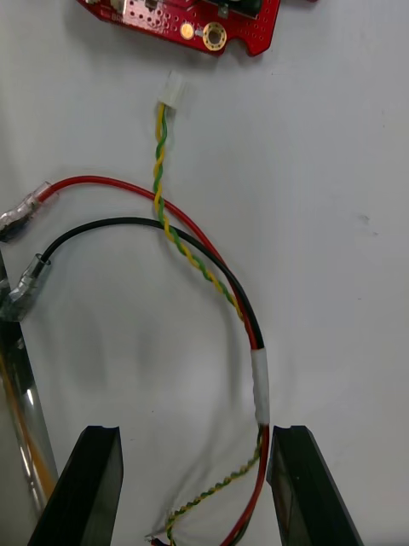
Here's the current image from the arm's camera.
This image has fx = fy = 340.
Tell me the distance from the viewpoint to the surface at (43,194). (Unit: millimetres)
95 mm
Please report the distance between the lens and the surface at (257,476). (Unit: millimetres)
131 mm
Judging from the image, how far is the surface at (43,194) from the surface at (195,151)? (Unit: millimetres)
45 mm
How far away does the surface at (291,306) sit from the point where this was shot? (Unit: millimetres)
112 mm
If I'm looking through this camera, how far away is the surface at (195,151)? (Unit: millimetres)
95 mm
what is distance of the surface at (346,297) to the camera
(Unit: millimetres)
113 mm
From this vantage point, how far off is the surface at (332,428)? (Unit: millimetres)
130 mm
